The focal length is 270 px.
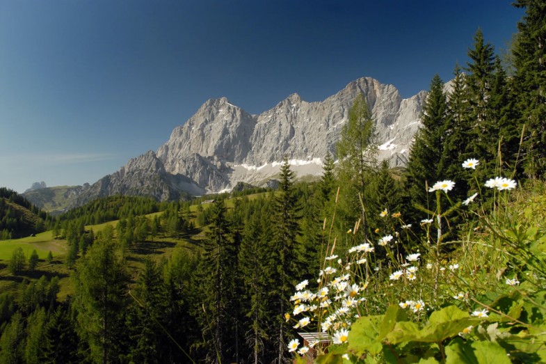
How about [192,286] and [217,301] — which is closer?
[217,301]

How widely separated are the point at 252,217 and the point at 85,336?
21295mm

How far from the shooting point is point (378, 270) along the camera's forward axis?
130 inches

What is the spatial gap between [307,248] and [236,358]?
16.2 metres

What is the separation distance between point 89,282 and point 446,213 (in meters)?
29.8

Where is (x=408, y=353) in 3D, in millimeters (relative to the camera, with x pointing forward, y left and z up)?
(1280, -640, -807)

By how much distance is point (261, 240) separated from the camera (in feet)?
93.9

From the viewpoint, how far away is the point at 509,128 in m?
19.0

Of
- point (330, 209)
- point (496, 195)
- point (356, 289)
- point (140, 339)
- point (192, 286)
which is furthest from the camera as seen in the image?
point (192, 286)

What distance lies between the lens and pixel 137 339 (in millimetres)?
29297

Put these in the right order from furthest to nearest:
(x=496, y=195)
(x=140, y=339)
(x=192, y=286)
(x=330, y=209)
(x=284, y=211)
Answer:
(x=192, y=286)
(x=140, y=339)
(x=284, y=211)
(x=330, y=209)
(x=496, y=195)

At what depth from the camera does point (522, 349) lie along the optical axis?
3.46 feet

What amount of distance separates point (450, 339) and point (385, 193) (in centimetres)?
2530

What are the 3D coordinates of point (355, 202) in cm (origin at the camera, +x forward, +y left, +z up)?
(1853, -560, -138)

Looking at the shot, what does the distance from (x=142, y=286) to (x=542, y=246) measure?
40.3 meters

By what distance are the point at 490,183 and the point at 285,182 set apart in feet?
76.5

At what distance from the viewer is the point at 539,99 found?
18281 millimetres

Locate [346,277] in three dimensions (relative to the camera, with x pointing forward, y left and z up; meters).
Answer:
(2.66, -0.72, -0.94)

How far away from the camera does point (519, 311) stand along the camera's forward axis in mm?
1274

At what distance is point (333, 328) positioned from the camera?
2.35 m

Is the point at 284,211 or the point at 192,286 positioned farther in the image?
the point at 192,286

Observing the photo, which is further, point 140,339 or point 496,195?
point 140,339

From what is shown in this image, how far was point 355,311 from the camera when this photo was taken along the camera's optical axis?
2.53 meters
